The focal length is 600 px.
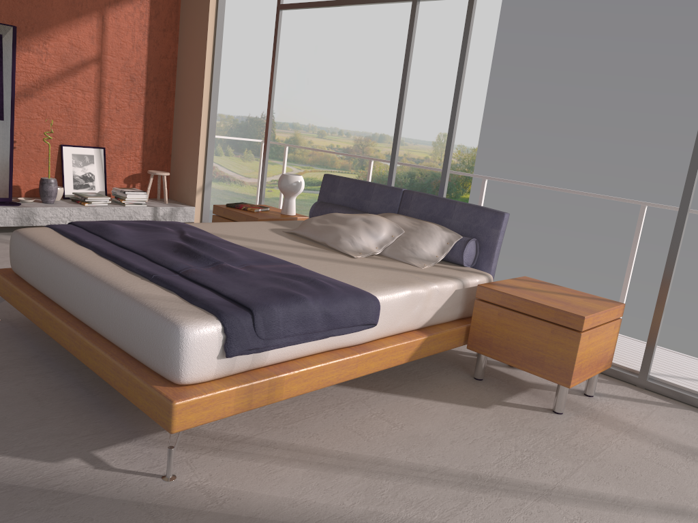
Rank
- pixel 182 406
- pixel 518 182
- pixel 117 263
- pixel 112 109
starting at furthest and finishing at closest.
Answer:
pixel 112 109 > pixel 518 182 > pixel 117 263 > pixel 182 406

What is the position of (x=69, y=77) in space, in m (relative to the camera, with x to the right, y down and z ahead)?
(-2.82, -1.85, 6.10)

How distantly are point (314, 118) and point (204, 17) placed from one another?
17.0 metres

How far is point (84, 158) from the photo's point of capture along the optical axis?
6353 millimetres

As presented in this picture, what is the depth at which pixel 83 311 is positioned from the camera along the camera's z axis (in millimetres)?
2698

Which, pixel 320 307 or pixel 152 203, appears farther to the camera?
pixel 152 203

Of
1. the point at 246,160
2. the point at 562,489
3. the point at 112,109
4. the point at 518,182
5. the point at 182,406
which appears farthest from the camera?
the point at 246,160

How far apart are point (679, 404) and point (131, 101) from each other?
5893 mm

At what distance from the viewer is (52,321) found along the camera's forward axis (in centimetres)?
286

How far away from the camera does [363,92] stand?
76.2 feet

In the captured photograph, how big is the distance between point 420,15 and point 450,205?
20.9m

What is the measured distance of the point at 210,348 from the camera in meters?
2.27

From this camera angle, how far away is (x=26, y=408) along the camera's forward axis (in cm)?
257

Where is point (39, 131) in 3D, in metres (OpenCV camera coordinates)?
(-3.08, -1.29, 6.02)

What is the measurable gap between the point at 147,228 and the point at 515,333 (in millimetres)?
2225

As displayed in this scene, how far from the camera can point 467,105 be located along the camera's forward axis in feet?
78.0

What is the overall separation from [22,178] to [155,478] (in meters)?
4.85

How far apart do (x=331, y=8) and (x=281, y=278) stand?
21777 mm

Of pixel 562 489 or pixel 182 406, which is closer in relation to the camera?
pixel 182 406

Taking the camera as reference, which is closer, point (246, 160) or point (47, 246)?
point (47, 246)

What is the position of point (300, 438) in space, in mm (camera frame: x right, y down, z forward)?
(-208, 767, 2611)

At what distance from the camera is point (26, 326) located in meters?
3.47

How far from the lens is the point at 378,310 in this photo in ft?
9.50
